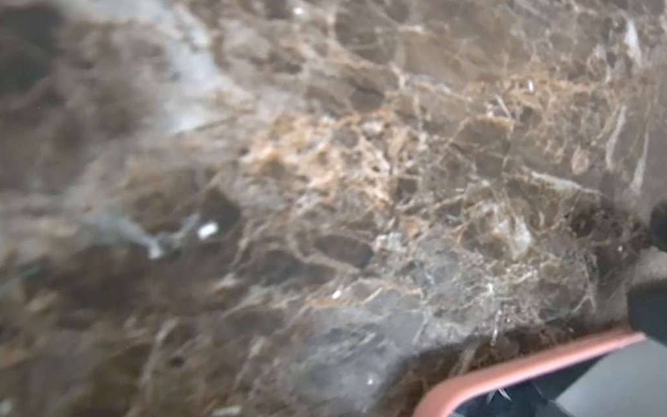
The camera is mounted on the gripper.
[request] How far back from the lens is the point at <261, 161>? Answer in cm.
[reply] The point at <261, 161> sits about 9.7 cm away.
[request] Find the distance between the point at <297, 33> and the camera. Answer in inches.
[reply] 4.1 in or so.
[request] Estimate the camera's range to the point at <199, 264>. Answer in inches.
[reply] 3.5 in.
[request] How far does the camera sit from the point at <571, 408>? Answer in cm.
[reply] I'd estimate 10.5 cm.
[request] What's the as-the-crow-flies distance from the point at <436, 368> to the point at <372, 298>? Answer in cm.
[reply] approx 2.4 cm
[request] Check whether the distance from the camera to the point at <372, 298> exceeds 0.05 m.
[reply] Yes.
